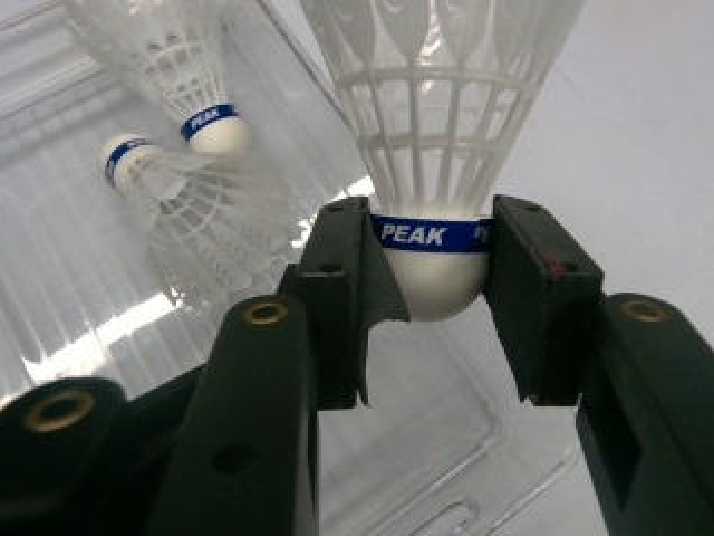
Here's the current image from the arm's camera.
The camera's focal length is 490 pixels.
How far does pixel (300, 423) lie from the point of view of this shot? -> 57 millimeters
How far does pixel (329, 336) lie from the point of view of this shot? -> 83 millimeters
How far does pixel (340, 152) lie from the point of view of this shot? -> 296 millimeters
